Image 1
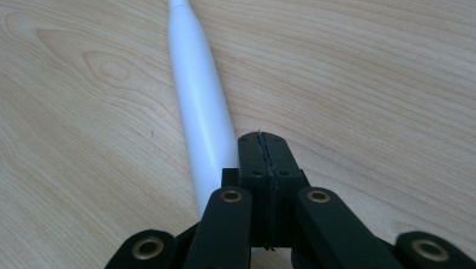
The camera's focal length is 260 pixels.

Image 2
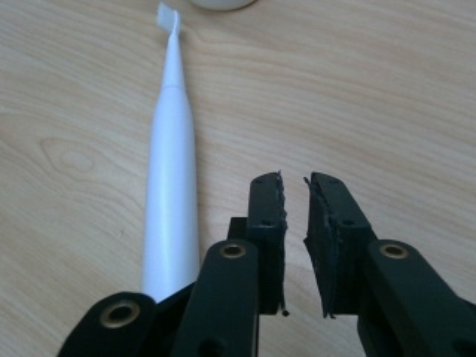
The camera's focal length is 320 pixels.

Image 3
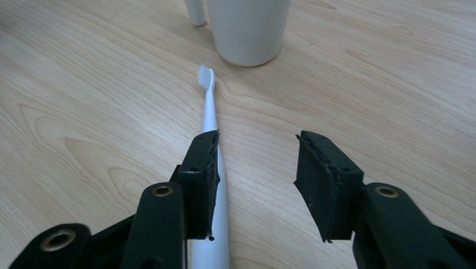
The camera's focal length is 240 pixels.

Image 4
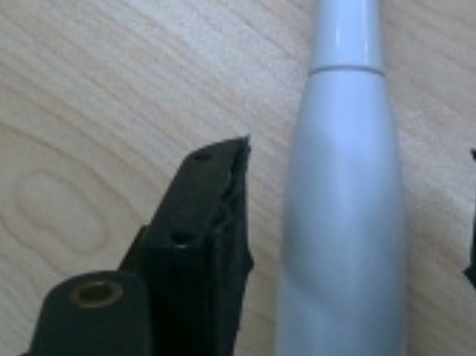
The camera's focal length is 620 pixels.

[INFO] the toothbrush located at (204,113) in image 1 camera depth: 13.5 cm.
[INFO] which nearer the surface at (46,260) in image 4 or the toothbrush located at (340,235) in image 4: The toothbrush located at (340,235) in image 4.
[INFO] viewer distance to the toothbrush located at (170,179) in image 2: 16.7 cm.
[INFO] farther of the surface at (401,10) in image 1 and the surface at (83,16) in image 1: The surface at (83,16) in image 1.
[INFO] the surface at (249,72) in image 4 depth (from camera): 14.1 cm.
